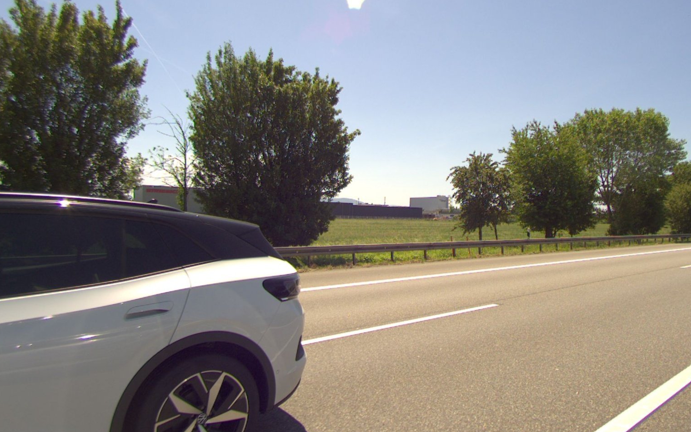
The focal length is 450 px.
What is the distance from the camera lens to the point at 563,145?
115 feet

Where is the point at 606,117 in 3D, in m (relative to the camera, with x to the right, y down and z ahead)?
(26.81, -9.75, 45.64)

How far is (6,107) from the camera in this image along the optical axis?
13796 millimetres

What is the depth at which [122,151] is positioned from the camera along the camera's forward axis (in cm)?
1720

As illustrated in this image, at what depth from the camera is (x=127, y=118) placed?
16.0m

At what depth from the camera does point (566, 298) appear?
28.6ft

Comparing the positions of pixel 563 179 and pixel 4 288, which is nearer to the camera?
pixel 4 288

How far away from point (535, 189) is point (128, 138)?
3025cm

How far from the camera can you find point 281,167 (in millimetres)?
19478

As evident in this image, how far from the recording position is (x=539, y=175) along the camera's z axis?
36076 mm

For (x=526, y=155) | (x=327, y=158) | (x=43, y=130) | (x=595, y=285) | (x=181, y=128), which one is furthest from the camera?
(x=526, y=155)

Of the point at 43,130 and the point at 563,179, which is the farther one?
the point at 563,179

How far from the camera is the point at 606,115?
150 ft

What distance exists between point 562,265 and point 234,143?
43.9ft

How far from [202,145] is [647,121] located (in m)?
44.3

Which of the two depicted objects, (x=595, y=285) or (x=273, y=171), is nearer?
(x=595, y=285)

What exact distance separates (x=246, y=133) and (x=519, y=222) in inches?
1099

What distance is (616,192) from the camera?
49728 mm

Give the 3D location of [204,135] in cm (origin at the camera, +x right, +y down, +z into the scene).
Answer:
(-633, -347, 2063)

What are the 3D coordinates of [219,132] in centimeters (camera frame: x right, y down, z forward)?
(-528, -338, 1922)

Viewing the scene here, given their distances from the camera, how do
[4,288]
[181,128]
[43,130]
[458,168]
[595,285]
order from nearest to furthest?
1. [4,288]
2. [595,285]
3. [43,130]
4. [181,128]
5. [458,168]

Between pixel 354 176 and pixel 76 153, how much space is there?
477 inches

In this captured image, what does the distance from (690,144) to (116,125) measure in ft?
170
